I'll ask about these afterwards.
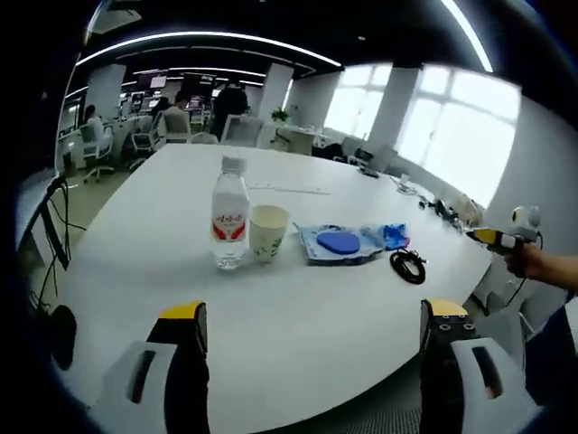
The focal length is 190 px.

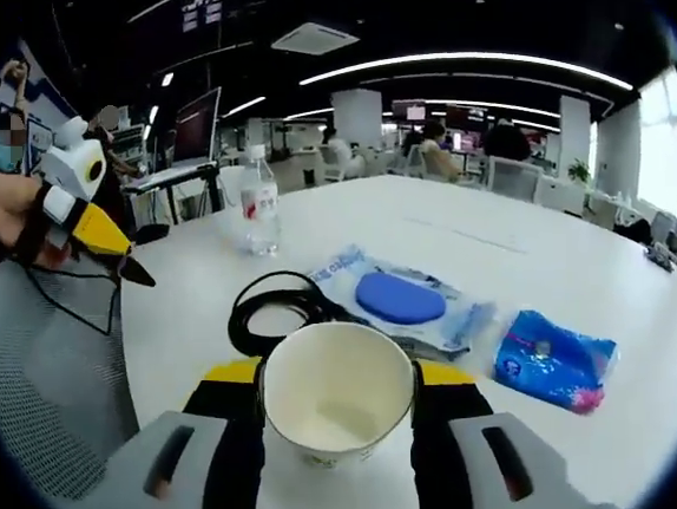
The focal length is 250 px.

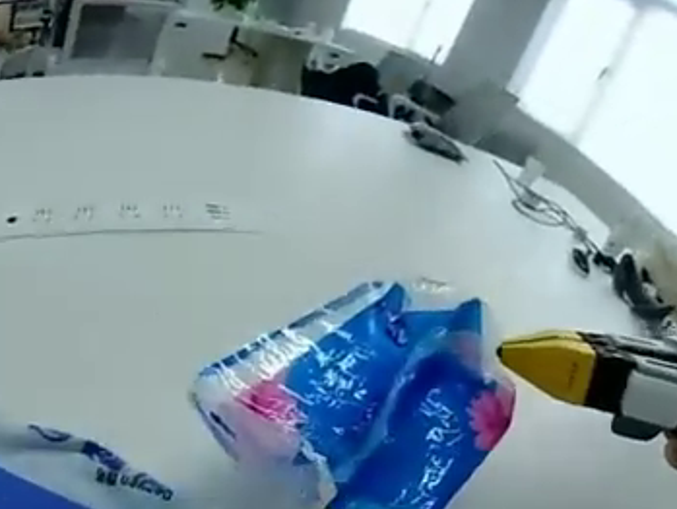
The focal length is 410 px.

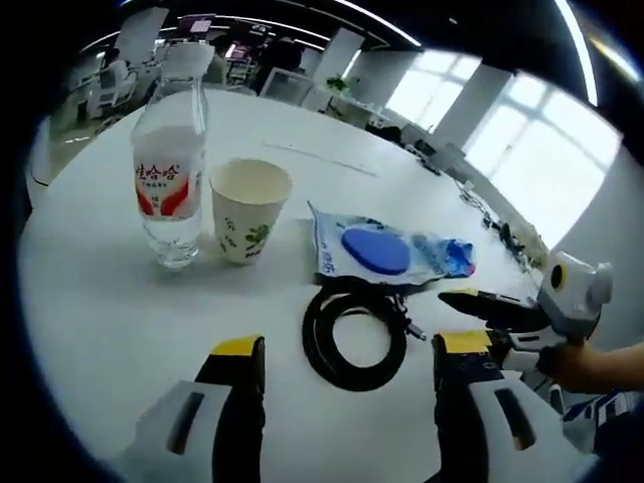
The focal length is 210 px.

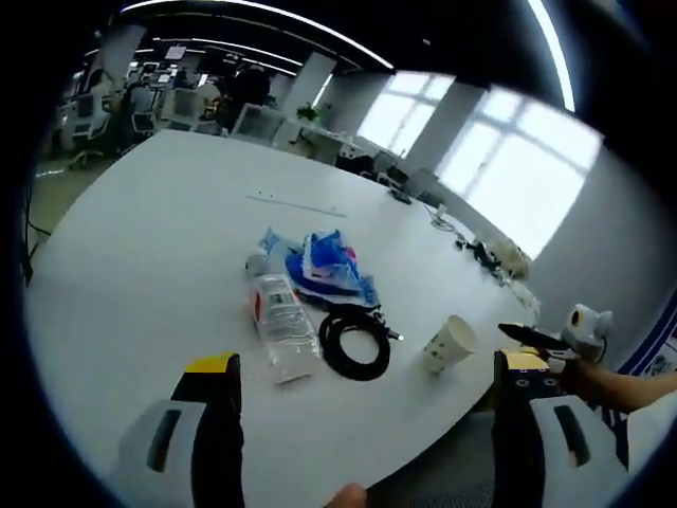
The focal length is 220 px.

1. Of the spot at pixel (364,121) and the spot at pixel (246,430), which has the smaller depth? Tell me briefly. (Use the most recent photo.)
The spot at pixel (246,430) is nearer.
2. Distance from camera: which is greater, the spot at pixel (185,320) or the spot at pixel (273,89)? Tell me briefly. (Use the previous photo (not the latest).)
I think the spot at pixel (273,89).
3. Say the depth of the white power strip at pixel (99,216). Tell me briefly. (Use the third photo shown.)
Estimated at 33.2 cm.
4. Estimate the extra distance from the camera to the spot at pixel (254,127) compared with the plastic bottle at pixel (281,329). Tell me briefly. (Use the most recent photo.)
The spot at pixel (254,127) is farther by 130.4 cm.
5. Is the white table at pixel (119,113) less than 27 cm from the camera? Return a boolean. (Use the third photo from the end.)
False
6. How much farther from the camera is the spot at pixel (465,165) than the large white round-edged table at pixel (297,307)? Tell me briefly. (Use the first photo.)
It's 148.3 cm farther away.
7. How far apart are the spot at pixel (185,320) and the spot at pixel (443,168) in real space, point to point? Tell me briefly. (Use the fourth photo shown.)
The distance is about 223.6 cm.
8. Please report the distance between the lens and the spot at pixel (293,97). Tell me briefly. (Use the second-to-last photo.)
About 152.2 cm from the camera.
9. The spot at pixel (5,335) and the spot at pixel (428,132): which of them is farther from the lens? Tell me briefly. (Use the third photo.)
That's the spot at pixel (428,132).
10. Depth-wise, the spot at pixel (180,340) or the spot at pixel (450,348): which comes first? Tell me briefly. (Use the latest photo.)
The spot at pixel (180,340) is closest.
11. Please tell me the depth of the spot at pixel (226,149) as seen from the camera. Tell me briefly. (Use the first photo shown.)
The spot at pixel (226,149) sits about 90.4 cm away.
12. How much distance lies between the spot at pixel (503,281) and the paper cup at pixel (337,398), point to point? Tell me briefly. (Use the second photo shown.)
Around 31.4 cm, point to point.
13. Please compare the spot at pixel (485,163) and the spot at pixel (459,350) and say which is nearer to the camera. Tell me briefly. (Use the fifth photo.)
The closer one is the spot at pixel (459,350).
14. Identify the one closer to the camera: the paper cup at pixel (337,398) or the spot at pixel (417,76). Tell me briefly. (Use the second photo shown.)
Going with the paper cup at pixel (337,398).
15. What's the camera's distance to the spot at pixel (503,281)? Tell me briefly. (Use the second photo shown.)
30.2 cm, roughly.
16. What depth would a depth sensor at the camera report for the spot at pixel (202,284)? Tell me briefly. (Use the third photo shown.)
It's roughly 30.8 cm from the lens.
